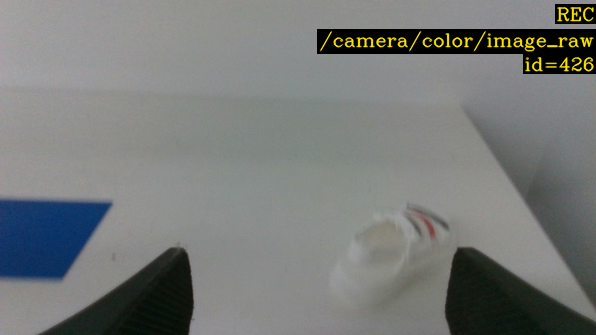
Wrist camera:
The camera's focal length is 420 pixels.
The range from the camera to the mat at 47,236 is 14.0 in.
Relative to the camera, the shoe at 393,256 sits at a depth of 11.8 in.
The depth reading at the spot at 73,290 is 12.2 in.
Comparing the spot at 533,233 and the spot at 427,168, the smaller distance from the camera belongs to the spot at 533,233.
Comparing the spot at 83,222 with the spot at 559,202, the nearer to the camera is the spot at 83,222.
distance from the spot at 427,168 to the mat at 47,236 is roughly 15.0 in
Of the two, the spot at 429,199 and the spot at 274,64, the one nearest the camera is the spot at 429,199.
